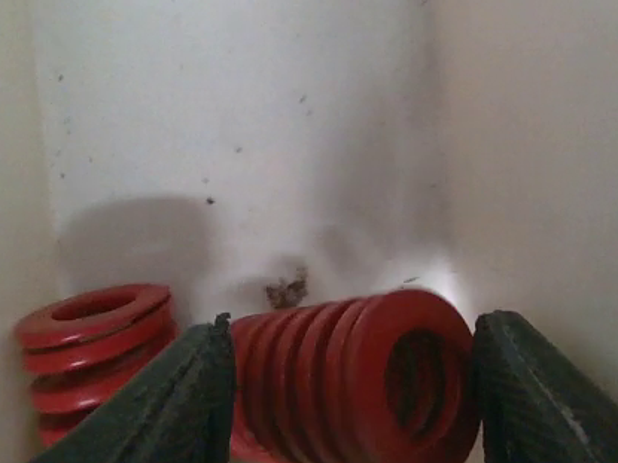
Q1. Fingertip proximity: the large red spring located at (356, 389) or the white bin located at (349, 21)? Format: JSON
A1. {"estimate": "large red spring"}

